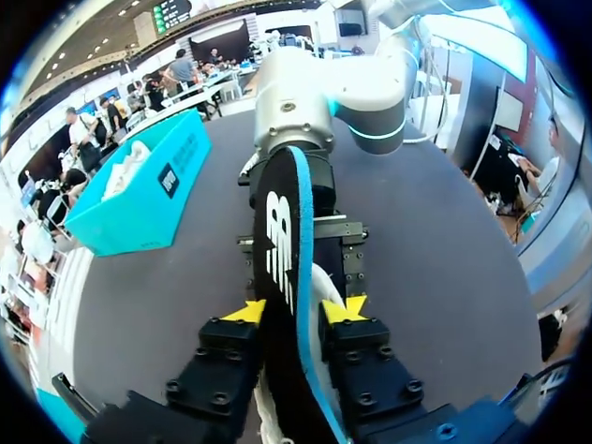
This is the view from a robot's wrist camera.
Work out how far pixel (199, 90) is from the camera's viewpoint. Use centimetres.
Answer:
203
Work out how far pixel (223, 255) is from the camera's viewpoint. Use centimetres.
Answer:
28
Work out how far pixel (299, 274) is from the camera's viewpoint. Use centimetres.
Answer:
8
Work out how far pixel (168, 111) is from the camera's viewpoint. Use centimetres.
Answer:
151
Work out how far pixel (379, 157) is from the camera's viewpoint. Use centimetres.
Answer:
40
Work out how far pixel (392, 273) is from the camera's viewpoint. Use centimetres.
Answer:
23
